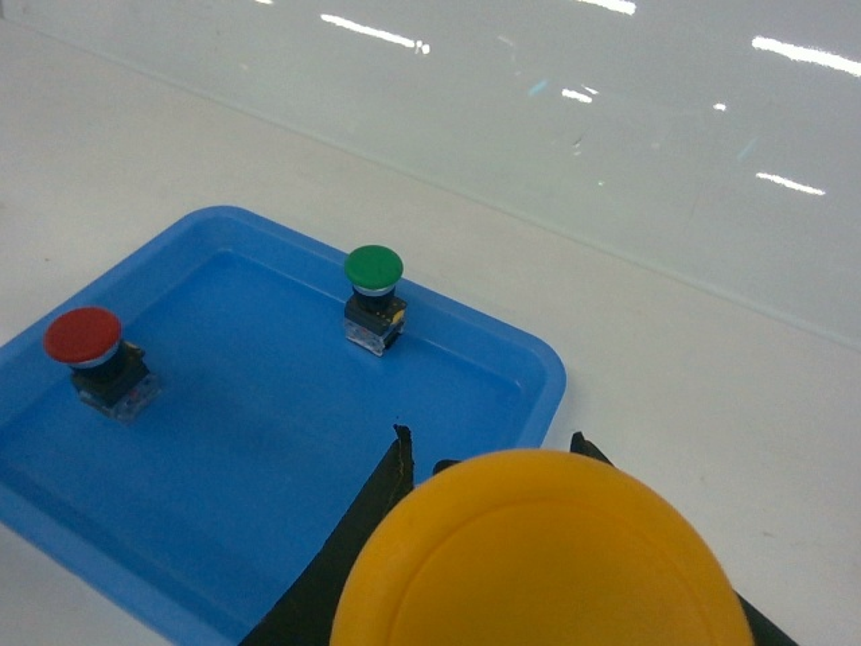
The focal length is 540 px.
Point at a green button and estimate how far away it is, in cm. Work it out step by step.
Pixel: (374, 268)
Opposite edges: (345, 267), (402, 267)
Apparent size = 402 - 345 = 57 px
Real size ≈ 3.7 cm
Depth = focal length * real size / apparent size = 540 * 3.7 / 57 = 35.1 cm
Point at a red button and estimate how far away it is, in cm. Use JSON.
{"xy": [78, 337], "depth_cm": 29.5}
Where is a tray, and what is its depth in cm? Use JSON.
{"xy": [193, 510], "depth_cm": 31.0}
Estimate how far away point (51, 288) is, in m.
0.41
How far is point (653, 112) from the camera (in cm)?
45.2
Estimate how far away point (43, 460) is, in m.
0.32
